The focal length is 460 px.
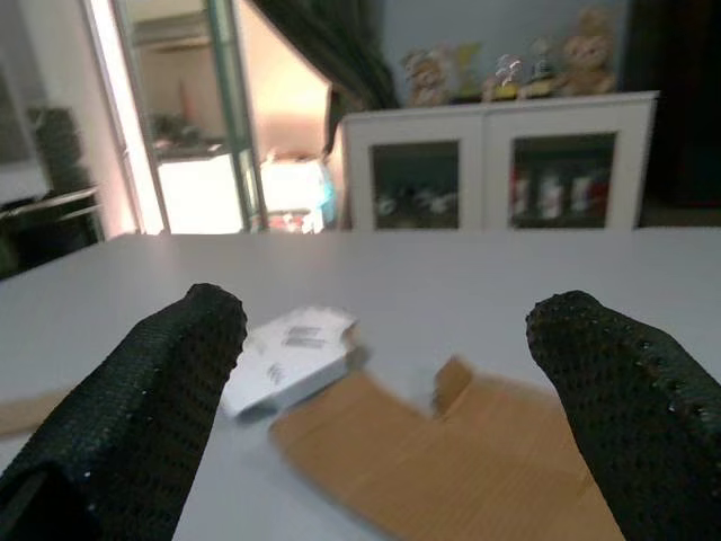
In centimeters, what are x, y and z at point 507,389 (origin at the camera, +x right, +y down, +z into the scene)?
(10.2, 8.3, 30.1)

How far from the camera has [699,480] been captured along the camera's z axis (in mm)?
57

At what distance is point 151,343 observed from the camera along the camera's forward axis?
7.3 cm

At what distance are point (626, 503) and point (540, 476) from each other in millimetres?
190

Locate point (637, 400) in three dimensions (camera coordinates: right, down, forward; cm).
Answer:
(4.4, 2.1, 6.9)

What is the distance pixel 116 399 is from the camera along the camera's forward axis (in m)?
0.062

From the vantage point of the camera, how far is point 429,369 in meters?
0.351

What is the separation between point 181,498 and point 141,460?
0.016 metres

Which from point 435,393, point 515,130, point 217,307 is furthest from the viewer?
point 515,130

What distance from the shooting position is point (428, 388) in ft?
1.080

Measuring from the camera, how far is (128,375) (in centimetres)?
6.6

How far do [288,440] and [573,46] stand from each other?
4.185 ft

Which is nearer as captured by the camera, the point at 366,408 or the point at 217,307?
the point at 217,307

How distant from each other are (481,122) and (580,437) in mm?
1057

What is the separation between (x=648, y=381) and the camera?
6.6 cm

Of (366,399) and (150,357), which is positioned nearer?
(150,357)

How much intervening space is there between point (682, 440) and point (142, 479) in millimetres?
74

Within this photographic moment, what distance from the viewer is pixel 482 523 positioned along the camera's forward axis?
0.215 m

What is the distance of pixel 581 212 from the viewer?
107.8cm

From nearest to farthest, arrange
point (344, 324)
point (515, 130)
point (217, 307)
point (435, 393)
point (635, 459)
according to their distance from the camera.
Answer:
1. point (635, 459)
2. point (217, 307)
3. point (435, 393)
4. point (344, 324)
5. point (515, 130)

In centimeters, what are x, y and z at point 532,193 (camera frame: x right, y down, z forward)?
(43.3, -17.6, 109.6)

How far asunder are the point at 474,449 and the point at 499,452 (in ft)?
0.046

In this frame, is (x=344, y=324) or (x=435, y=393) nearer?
(x=435, y=393)
